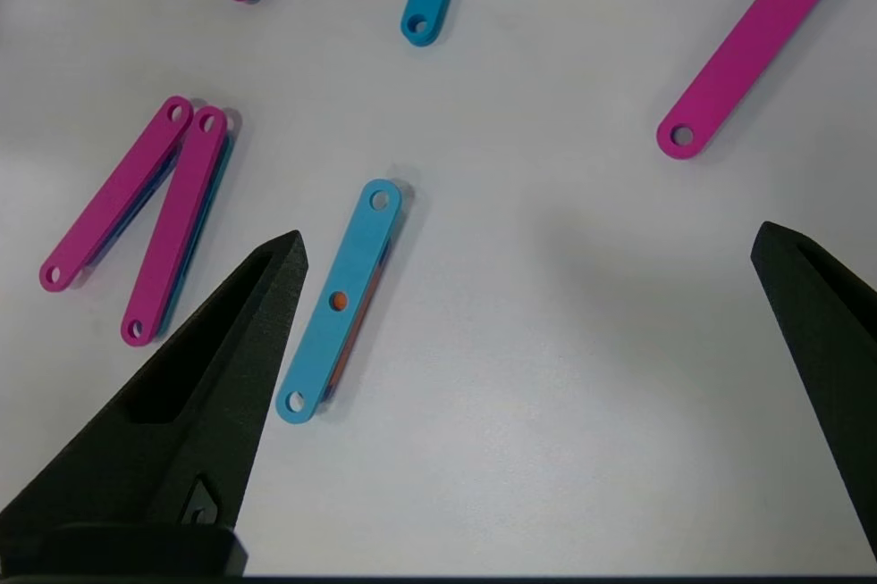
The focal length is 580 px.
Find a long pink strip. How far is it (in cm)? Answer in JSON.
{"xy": [200, 152], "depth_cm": 29.5}
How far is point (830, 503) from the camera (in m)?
0.217
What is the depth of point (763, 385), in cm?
22.7
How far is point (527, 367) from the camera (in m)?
0.252
